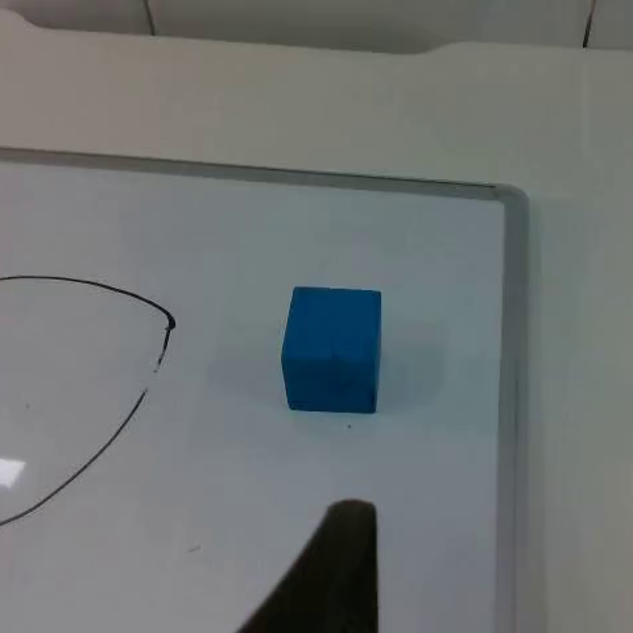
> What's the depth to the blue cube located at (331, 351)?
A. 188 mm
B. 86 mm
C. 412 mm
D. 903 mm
C
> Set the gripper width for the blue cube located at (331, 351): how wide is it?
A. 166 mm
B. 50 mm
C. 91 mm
B
